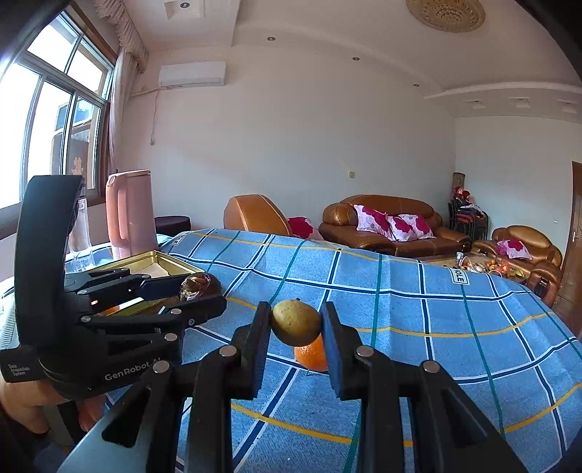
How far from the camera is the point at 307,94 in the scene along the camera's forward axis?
230.8 cm

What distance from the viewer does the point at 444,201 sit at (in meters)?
3.43

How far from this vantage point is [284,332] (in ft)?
0.34

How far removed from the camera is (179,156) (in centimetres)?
214.5

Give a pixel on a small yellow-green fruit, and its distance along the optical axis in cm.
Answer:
(296, 322), 10.5 cm

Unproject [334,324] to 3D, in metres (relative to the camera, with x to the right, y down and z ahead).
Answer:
(0.018, 0.033, 0.096)

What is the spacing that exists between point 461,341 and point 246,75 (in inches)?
116.53

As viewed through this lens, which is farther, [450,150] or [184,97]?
[450,150]

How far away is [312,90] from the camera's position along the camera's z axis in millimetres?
2302

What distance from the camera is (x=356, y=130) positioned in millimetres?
2642

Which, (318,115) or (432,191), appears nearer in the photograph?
(318,115)

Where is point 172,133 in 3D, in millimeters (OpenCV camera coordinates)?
(-1378, -1339, 2024)

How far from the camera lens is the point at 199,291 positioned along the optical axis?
0.530ft

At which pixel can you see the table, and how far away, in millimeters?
(454, 328), 239 millimeters

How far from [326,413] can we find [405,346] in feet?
0.43

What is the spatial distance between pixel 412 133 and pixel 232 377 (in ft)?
12.91

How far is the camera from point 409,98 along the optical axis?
2678 millimetres

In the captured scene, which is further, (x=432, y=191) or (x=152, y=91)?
(x=432, y=191)

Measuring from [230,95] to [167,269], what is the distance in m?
2.53
